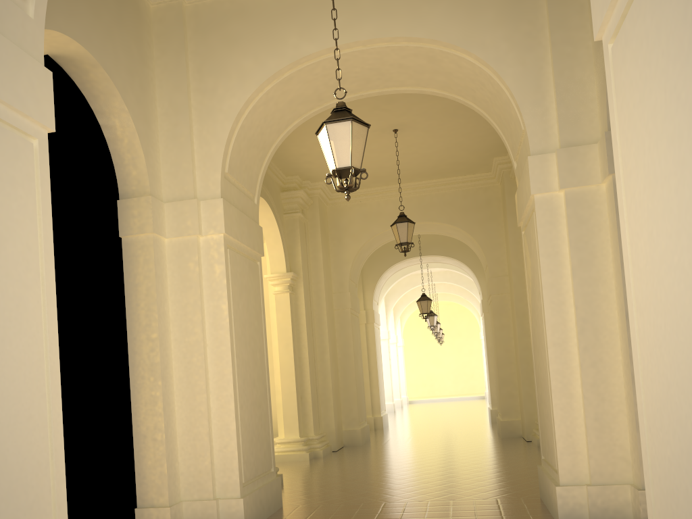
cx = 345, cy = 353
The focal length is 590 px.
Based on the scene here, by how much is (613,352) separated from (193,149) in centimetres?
536

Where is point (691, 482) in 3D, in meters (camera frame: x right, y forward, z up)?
(1.52, 2.61, -0.56)

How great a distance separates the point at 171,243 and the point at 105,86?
179cm

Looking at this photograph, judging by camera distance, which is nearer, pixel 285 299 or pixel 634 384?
pixel 634 384

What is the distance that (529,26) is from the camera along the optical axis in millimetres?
6517

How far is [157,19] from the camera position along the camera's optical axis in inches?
285

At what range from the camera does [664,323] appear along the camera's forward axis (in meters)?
2.78

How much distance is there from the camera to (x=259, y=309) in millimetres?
8234

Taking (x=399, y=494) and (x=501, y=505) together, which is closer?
(x=501, y=505)

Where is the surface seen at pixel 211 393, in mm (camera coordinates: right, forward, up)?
(-1604, 7078, -475)

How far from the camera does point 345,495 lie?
28.9ft

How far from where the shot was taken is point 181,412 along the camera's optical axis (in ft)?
23.1

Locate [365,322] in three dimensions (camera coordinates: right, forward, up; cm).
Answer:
(67, 1979, 104)

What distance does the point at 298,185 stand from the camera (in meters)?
14.3

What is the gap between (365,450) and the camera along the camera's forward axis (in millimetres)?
14188

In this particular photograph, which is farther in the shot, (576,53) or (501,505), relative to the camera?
(501,505)

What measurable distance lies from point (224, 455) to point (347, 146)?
3836 mm

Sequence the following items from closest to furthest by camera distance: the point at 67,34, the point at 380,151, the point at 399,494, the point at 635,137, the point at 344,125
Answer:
the point at 635,137, the point at 344,125, the point at 67,34, the point at 399,494, the point at 380,151

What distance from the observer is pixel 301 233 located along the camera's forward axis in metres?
14.1

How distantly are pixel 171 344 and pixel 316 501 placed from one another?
3.15 metres

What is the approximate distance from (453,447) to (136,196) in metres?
9.11

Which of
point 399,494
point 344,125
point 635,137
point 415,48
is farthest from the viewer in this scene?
point 399,494

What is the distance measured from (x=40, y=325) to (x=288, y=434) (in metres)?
9.88
